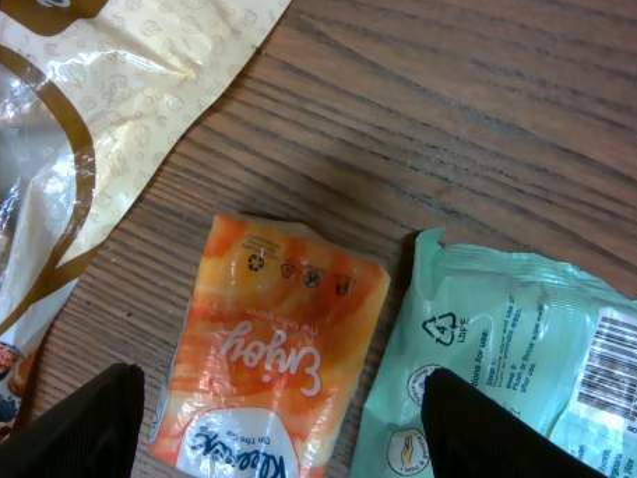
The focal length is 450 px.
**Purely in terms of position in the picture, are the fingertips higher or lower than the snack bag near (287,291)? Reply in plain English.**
The fingertips are lower in the picture.

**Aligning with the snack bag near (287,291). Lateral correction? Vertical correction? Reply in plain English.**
The offset is 0.1 centimetres right and 0.3 centimetres up.

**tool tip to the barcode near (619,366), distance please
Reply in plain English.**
Around 9.0 centimetres to the barcode near (619,366).

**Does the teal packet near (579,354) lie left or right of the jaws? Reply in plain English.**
Right, no doubt.

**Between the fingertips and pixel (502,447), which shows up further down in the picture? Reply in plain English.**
In the picture, pixel (502,447) appears further down.

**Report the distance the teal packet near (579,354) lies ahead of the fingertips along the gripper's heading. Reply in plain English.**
Estimated 2.3 centimetres.

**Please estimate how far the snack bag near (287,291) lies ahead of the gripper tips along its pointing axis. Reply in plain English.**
3.3 centimetres in the pointing direction.

